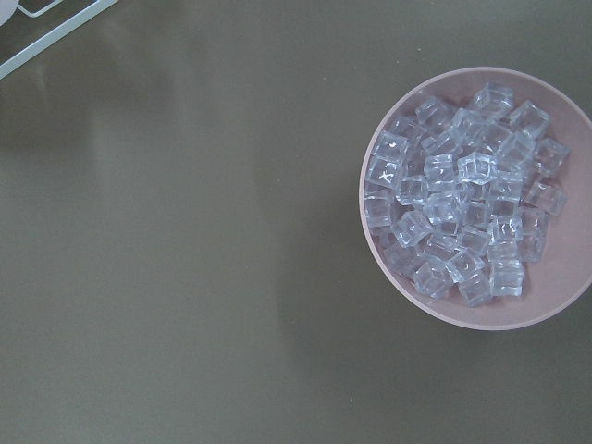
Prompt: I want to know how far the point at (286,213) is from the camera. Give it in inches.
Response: 16.3 in.

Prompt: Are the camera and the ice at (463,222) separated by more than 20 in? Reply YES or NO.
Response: NO

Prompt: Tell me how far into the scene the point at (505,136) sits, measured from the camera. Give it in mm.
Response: Approximately 352 mm.

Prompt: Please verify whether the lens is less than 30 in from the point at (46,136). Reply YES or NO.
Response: YES

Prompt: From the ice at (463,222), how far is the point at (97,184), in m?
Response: Around 0.336 m, point to point.

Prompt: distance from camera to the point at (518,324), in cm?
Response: The point at (518,324) sits about 31.8 cm away.

